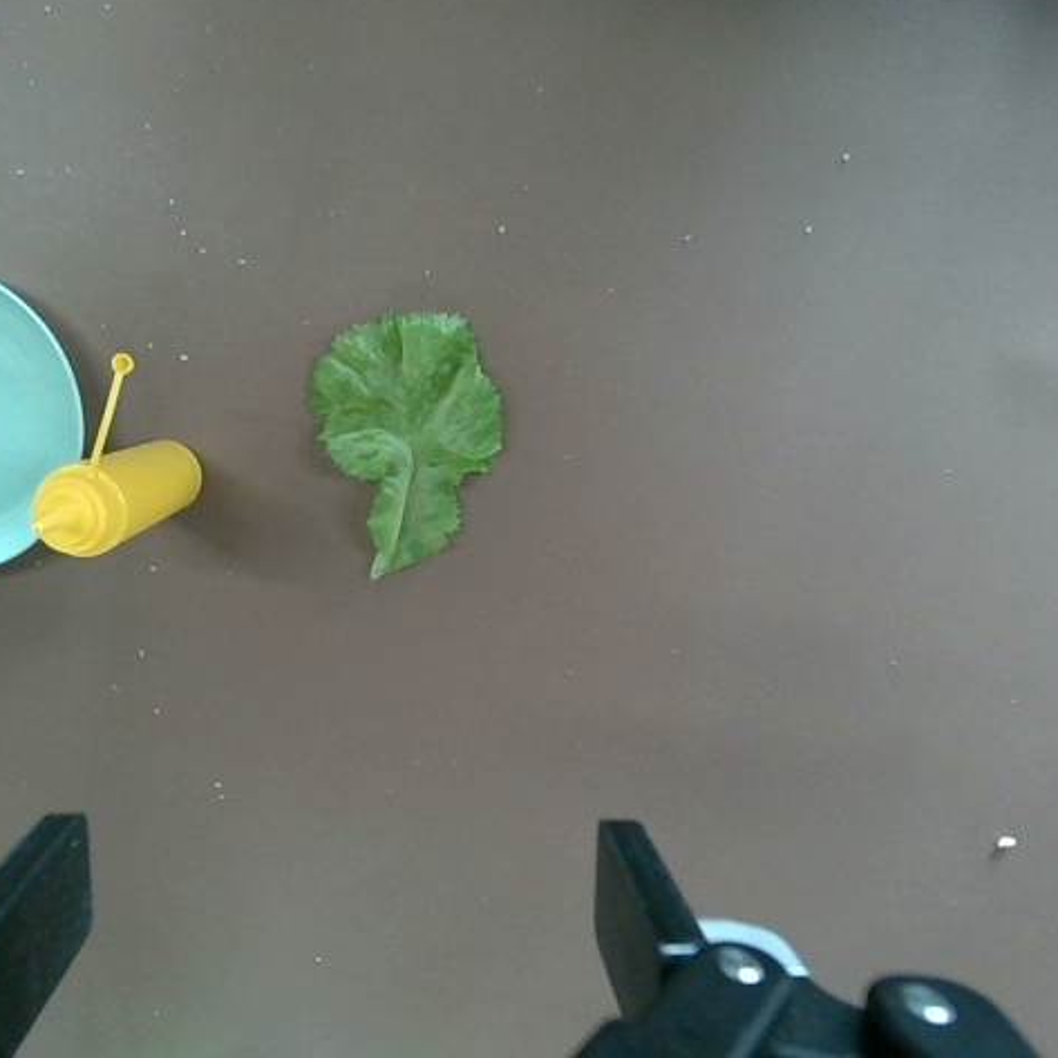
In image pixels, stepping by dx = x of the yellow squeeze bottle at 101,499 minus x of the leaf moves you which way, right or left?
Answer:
left
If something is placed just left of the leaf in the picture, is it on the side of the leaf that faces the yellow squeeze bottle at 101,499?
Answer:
yes
